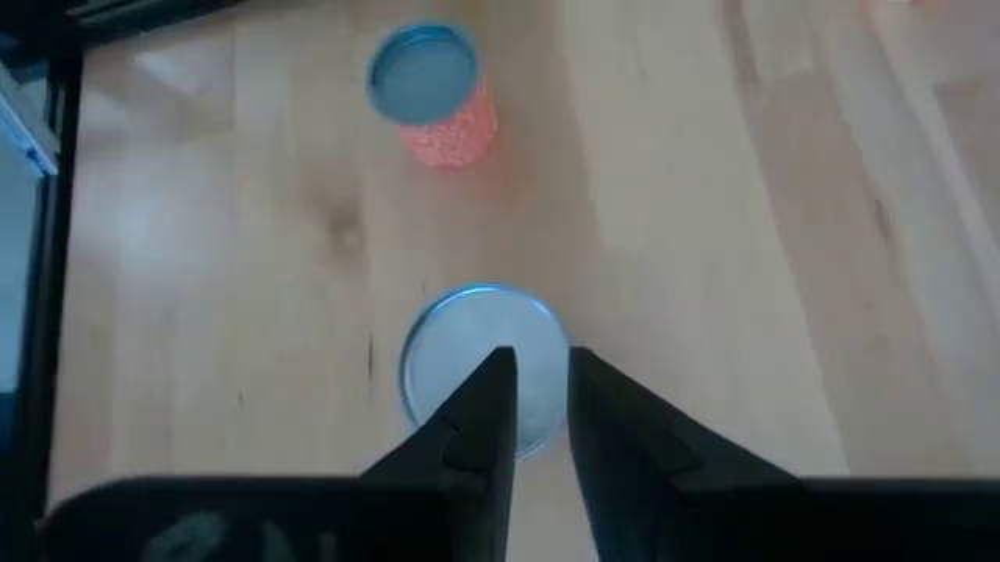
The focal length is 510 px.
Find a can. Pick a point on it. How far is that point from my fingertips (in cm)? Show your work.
Where the fingertips would meet: at (546, 364), depth ≈ 10.9 cm
Can: at (428, 92), depth ≈ 26.9 cm
Ahead = object depth − fingertip depth = 26.9 − 10.9 = 16.0 cm
Right of the fingertips ≈ -4.7 cm
Down from the fingertips ≈ -11.7 cm
Straight-line distance = √(ahead² + right² + down²) = √(16.0² + (-4.7)² + (-11.7)²) = 20.4 cm
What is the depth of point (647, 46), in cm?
30.7
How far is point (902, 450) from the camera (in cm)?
23.6
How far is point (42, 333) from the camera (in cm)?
35.4
